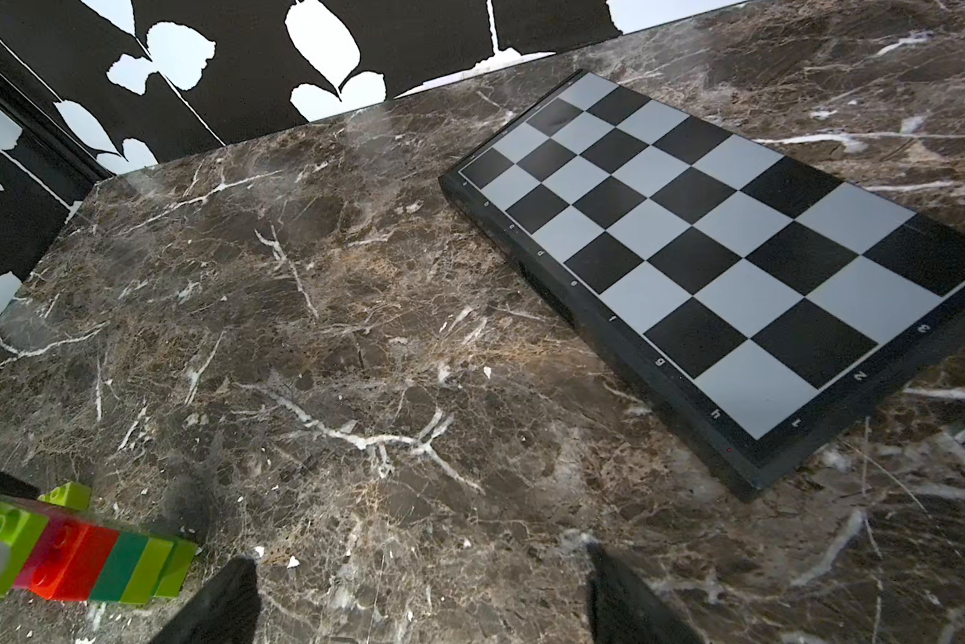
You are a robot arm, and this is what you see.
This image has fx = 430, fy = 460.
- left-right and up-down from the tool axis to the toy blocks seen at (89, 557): 17.8 centimeters left / 11.6 centimeters down
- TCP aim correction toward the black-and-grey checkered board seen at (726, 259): 16.0 centimeters right / 1.7 centimeters up
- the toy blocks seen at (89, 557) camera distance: 23.0 centimeters
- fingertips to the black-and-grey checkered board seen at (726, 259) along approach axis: 15.7 centimeters
